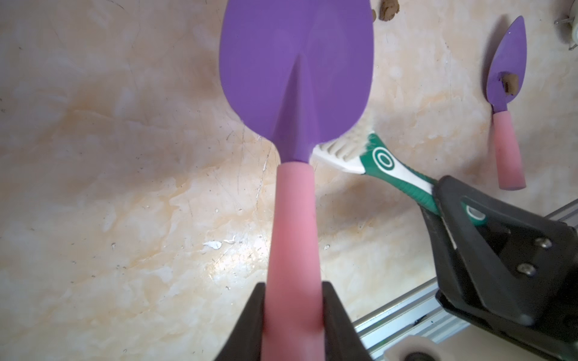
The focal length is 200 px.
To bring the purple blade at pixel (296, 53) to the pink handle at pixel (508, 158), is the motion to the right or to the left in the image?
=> right
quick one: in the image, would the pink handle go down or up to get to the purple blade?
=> up
